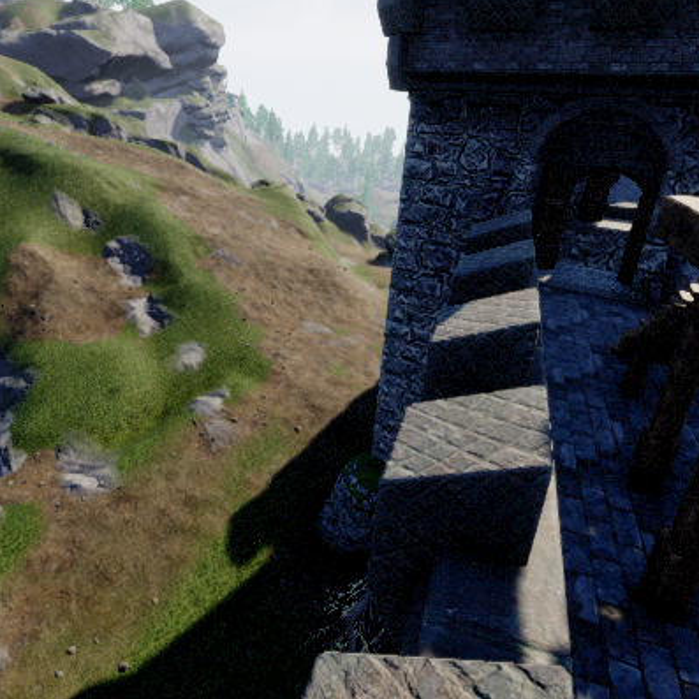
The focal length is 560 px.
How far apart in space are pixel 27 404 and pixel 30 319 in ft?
25.4

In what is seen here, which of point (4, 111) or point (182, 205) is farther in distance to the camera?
point (4, 111)

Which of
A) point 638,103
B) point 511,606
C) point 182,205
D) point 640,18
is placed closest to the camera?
point 511,606

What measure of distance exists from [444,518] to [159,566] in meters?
17.4

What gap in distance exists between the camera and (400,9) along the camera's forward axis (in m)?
13.9

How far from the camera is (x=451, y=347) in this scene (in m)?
7.40

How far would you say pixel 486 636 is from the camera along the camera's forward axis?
4160mm

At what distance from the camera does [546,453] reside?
4.51m

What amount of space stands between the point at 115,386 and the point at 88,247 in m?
16.1

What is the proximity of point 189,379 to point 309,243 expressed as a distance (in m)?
20.4

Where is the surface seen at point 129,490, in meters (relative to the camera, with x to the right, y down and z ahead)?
(-9.03, 5.75, 22.27)

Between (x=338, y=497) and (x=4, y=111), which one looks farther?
(x=4, y=111)

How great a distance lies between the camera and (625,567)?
6380 mm

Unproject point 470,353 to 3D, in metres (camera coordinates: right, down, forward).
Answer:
(1.50, 0.03, 7.37)

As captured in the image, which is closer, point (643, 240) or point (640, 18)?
point (640, 18)

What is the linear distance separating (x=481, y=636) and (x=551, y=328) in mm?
9209

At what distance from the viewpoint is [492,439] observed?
193 inches

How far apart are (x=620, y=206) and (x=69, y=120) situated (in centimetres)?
5891

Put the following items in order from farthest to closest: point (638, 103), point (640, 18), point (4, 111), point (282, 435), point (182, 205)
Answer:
point (4, 111)
point (182, 205)
point (282, 435)
point (638, 103)
point (640, 18)

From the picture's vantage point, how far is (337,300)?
38756 millimetres

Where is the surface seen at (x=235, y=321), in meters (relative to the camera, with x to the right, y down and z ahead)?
(-7.20, -1.78, 34.42)

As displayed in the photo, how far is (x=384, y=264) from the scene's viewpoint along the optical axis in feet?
185

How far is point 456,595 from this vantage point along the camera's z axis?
4.43 metres
